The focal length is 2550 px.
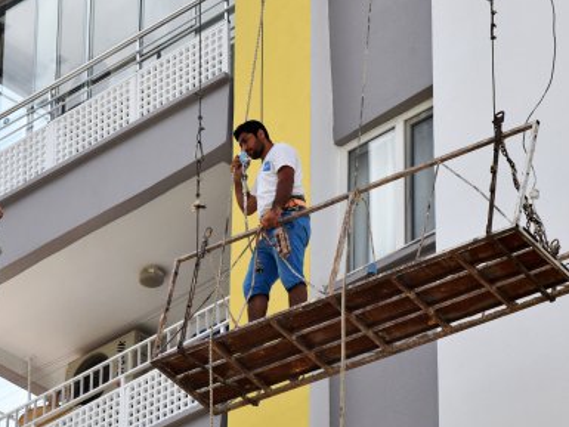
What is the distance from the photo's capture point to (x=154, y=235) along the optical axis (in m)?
29.4

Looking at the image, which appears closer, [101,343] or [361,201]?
[361,201]

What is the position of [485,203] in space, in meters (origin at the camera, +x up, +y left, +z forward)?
(0.10, -1.86, 23.61)

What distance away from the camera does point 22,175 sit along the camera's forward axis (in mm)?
29792

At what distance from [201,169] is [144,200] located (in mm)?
857

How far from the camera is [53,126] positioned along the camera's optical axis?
29.7 m

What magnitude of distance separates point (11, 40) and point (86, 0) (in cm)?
143

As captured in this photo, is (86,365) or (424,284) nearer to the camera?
(424,284)

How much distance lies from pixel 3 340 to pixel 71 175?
12.7 feet

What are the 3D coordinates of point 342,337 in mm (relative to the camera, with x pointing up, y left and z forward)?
(-990, -459, 20360)

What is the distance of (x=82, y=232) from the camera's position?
95.1 feet

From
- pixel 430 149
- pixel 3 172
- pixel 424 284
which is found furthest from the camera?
pixel 3 172

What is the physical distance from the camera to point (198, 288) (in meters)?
30.6

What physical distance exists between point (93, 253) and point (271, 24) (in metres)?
4.11

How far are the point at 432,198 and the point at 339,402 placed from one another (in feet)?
7.18

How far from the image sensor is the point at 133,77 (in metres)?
29.0

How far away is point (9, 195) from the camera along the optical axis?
2965 cm

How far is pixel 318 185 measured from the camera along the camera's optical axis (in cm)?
2580

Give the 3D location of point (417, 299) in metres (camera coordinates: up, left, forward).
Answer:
(-0.68, -1.06, 20.41)

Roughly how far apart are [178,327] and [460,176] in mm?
3686

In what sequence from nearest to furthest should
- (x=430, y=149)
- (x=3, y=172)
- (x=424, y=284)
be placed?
(x=424, y=284) → (x=430, y=149) → (x=3, y=172)

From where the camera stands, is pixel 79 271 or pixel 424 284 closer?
pixel 424 284

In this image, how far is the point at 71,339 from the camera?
32.2 meters
